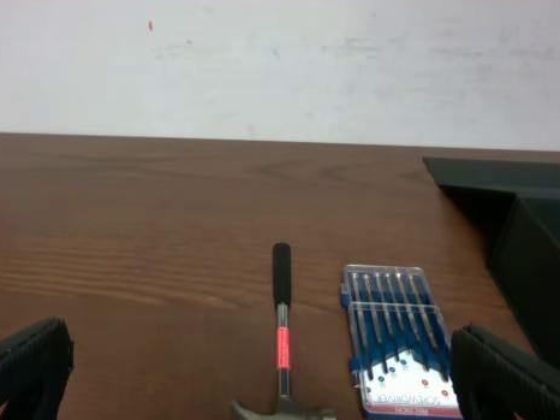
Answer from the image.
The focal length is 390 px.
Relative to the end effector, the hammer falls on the right.
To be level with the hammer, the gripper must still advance 241 mm.
